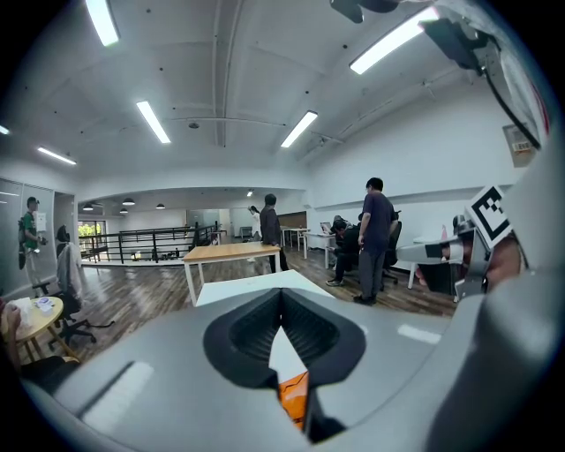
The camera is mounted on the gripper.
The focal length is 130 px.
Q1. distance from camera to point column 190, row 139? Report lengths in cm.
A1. 260 cm.

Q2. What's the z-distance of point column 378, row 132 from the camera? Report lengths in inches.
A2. 72 in.

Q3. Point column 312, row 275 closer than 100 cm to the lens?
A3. No.

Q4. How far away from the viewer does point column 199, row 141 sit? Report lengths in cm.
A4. 275 cm.

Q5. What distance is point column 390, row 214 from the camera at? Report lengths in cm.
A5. 122 cm.

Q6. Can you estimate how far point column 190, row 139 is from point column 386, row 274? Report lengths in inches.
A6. 193 in.

